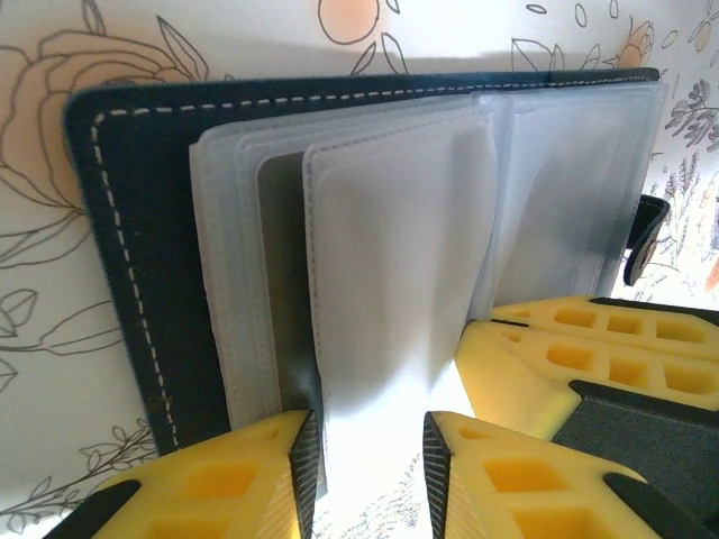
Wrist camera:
> How far away does the floral table at pixel (x=46, y=428) sit from the point where this was shot?
0.072 m
> Say which is more distant from the camera: the spot at pixel (x=264, y=450) or the spot at pixel (x=521, y=17).
the spot at pixel (x=521, y=17)
> what is distance of the spot at pixel (x=360, y=72) to the camera
0.081 m
> For this image, determine the depth of the spot at pixel (x=692, y=329).
0.110 m
> The spot at pixel (x=490, y=340) — depth?
0.112 m
> what's the real distance the spot at pixel (x=97, y=231) to the floral table at pixel (x=46, y=428)
0.037 m
